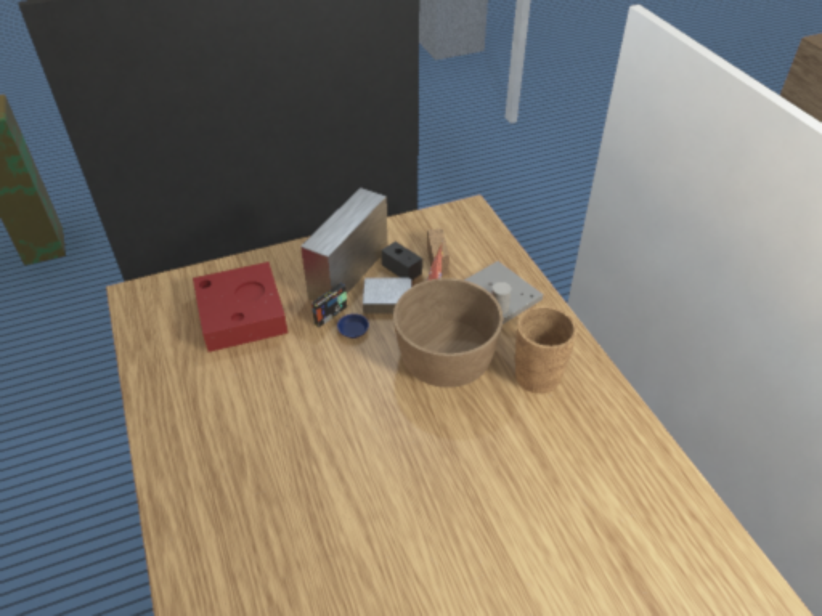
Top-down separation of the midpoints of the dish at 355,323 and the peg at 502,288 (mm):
246 millimetres
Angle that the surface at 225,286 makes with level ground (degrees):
0 degrees
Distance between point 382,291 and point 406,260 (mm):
77 millimetres
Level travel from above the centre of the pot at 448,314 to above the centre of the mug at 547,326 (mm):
149 millimetres
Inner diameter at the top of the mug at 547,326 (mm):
76 millimetres
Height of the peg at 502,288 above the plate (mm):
47 millimetres
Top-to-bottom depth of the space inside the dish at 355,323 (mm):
10 millimetres
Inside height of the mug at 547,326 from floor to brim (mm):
104 millimetres
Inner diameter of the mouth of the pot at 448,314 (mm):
156 millimetres
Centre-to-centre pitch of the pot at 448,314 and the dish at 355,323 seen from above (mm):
159 millimetres
